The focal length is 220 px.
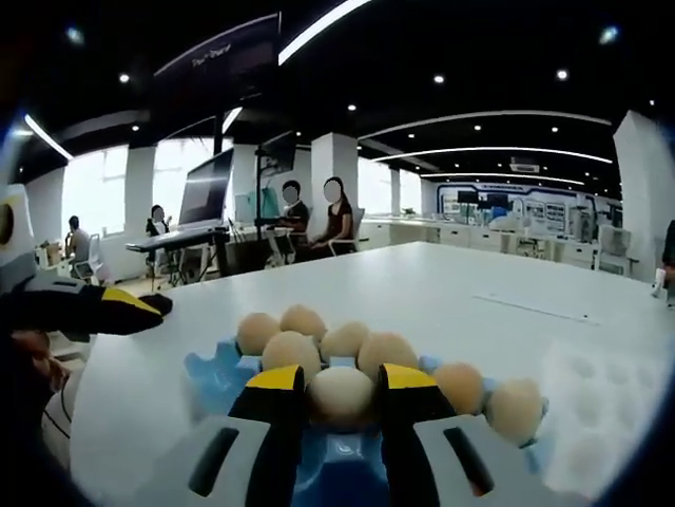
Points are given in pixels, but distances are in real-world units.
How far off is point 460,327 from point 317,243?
85.06 inches

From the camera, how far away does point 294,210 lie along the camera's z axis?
2612 mm

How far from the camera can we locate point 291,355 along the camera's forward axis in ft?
0.438

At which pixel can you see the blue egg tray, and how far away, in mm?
(216, 371), 150 mm

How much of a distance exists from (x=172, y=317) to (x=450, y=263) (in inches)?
27.05

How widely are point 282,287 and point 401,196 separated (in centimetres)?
586.3

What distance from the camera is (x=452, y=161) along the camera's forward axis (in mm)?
5473

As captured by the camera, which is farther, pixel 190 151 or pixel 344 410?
pixel 190 151

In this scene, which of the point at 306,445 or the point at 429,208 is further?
the point at 429,208

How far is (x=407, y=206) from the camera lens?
5811 millimetres

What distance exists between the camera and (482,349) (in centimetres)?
20.3

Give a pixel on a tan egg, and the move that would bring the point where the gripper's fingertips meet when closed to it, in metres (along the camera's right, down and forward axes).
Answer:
(342, 396), offset (-0.011, 0.002, -0.044)

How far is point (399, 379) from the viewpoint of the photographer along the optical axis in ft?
0.286

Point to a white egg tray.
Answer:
(601,407)

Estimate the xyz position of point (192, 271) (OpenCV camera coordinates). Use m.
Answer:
(-1.494, 0.095, 1.885)

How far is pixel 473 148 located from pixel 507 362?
19.187ft

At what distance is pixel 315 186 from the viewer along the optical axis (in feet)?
15.574

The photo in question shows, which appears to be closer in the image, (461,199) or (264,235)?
(264,235)

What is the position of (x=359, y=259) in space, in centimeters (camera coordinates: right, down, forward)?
(5.5, -1.0, 69.0)

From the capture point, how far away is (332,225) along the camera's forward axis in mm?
2366
